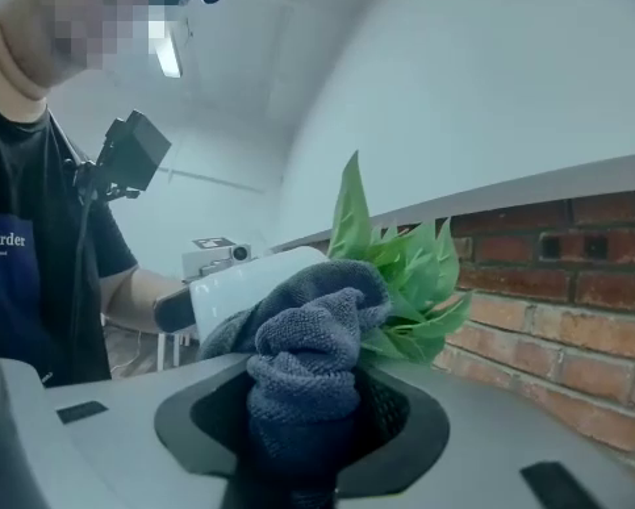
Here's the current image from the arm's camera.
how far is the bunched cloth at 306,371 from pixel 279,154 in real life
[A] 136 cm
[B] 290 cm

[B]

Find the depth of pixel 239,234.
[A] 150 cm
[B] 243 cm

[B]

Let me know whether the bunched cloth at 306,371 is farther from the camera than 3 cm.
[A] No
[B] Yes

[B]

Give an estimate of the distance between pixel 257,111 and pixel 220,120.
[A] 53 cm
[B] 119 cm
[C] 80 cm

[A]

